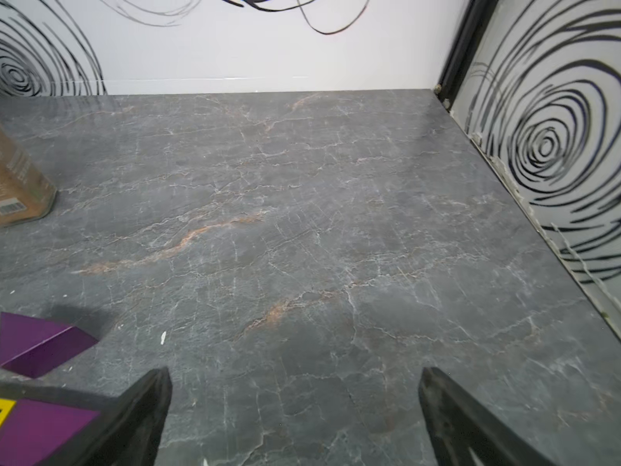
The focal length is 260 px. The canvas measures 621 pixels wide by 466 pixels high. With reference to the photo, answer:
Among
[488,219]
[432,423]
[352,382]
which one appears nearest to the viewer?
[432,423]

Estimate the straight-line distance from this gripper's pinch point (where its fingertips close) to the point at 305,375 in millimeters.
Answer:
95

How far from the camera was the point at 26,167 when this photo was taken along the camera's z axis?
0.24 m

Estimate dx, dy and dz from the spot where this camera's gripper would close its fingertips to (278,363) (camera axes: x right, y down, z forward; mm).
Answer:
(-18, 36, 89)

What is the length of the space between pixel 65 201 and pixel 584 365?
481 mm

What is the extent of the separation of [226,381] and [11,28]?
0.61 metres

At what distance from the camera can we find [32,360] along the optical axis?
16.0cm

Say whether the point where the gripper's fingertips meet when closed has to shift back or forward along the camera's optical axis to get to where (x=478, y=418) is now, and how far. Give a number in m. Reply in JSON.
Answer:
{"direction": "back", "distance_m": 0.023}

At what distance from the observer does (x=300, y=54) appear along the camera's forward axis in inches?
17.46

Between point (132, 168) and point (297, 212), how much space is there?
21.3 centimetres

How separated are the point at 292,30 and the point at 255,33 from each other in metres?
0.06

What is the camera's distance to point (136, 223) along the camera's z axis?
10.04 inches

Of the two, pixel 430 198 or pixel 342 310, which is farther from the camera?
pixel 430 198

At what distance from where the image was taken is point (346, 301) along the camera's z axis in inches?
8.48

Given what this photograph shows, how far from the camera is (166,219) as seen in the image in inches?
10.22

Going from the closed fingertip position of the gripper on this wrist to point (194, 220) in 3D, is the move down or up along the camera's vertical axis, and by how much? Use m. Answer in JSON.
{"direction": "up", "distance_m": 0.062}

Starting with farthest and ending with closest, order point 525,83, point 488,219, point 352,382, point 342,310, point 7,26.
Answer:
point 7,26
point 525,83
point 488,219
point 342,310
point 352,382

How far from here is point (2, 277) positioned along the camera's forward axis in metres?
0.21

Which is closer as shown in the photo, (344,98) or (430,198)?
(430,198)

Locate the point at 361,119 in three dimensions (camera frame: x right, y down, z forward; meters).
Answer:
(0.074, -0.158, 0.392)

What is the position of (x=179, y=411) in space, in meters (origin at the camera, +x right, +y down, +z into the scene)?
(-0.085, 0.107, 0.164)

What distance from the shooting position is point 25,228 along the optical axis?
0.804ft

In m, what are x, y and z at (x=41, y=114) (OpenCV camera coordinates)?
(-0.413, -0.169, 0.374)

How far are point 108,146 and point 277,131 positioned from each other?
0.741ft

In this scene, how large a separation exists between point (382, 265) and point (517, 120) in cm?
29.7

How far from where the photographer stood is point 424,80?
486 millimetres
